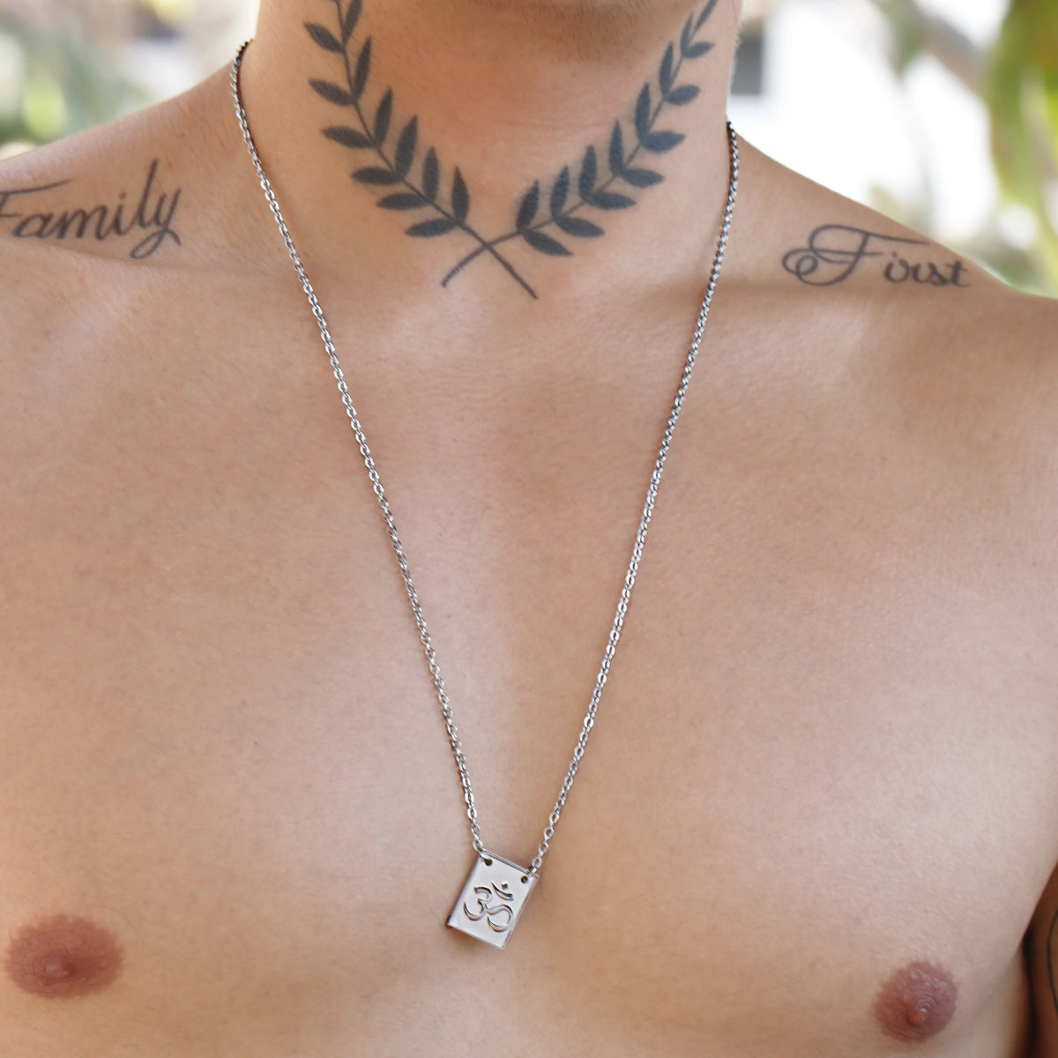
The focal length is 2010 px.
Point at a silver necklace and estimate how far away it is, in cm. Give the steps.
Location: (497, 873)
Opposite edges: (243, 48), (503, 942)
Size in the image = √((503 − 243)² + (942 − 48)²) = 931 px
Physical size ≈ 23.3 cm
Depth = focal length × physical size / size in the image = 2010 × 23.3 / 931 = 50.3 cm
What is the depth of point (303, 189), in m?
0.57
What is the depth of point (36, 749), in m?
0.49
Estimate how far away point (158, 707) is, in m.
0.50
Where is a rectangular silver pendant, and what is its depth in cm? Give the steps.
Location: (492, 899)
Opposite edges: (474, 936), (510, 861)
Size in the image = √((510 − 474)² + (936 − 861)²) = 83 px
Physical size ≈ 2.1 cm
Depth = focal length × physical size / size in the image = 2010 × 2.1 / 83 = 50.9 cm
